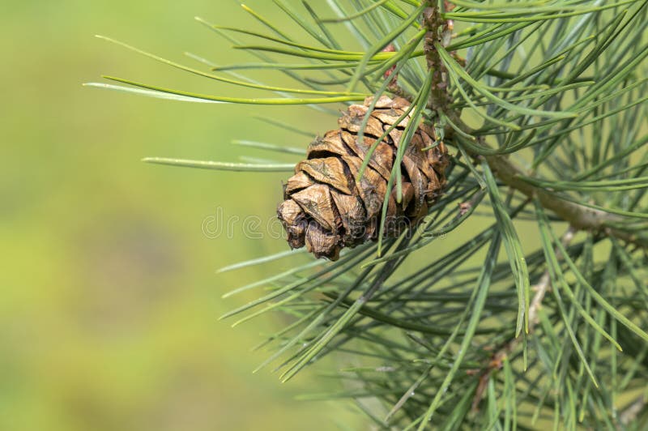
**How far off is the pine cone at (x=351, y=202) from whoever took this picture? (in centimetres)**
32.6

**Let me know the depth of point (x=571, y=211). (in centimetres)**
40.7

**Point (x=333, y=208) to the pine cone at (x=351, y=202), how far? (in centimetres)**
0.7

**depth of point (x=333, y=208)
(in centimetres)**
32.7

